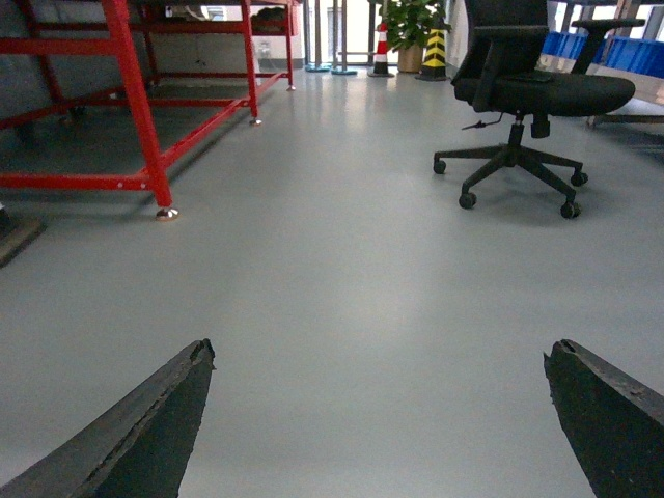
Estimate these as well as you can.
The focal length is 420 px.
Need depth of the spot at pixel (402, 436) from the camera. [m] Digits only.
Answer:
0.739
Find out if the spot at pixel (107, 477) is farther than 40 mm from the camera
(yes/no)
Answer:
Yes.
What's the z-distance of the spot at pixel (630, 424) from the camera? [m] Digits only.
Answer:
0.073
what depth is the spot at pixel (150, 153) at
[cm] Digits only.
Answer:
137.1
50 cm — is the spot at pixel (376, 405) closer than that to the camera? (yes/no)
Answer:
No.
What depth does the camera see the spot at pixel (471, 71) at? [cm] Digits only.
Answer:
157.3
